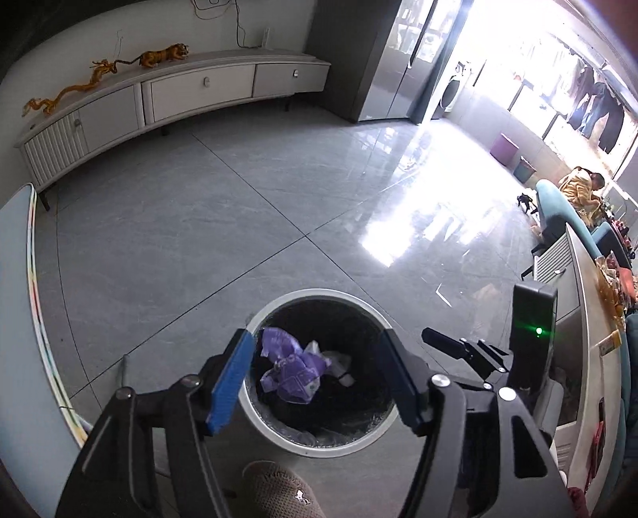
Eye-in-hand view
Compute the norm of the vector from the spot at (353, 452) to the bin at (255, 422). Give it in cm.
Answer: The distance is about 13.0 centimetres.
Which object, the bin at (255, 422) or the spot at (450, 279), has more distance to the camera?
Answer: It's the spot at (450, 279).
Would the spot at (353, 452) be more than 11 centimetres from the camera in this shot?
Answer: Yes.
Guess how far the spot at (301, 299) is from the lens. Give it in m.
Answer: Depth: 0.377 metres.
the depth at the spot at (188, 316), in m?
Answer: Estimated at 0.563 metres.
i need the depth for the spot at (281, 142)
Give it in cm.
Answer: Looks like 111.5 centimetres.
